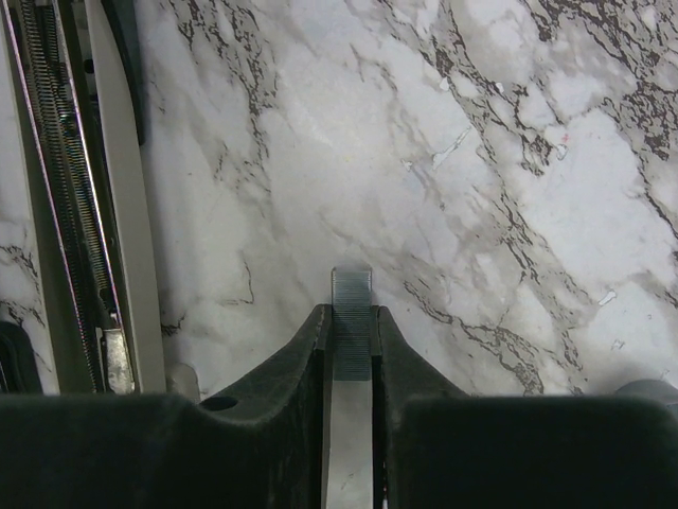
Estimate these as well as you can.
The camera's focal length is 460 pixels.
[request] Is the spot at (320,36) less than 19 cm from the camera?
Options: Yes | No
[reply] Yes
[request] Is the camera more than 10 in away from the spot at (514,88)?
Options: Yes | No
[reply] No
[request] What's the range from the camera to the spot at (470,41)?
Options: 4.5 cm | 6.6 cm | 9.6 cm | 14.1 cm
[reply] 14.1 cm
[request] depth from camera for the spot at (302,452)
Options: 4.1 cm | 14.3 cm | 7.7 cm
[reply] 7.7 cm
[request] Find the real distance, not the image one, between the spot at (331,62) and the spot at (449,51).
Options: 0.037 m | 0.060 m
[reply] 0.037 m
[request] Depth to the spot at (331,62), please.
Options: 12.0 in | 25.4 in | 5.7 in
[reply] 5.7 in
